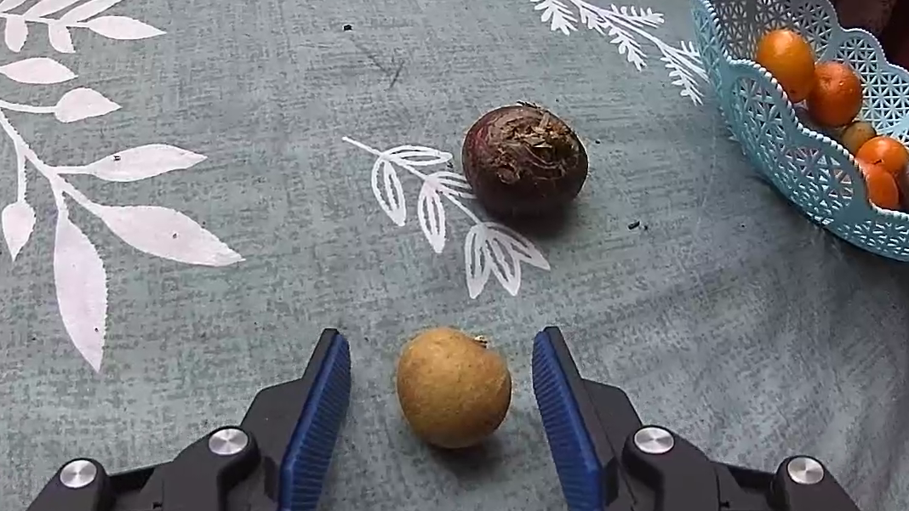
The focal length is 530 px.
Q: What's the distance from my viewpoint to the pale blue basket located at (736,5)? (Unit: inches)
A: 10.3 in.
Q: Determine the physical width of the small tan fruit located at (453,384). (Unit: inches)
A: 1.0 in.
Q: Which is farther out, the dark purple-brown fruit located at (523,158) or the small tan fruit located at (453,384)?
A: The dark purple-brown fruit.
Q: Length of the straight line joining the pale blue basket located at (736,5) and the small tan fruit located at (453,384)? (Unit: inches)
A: 11.1 in.
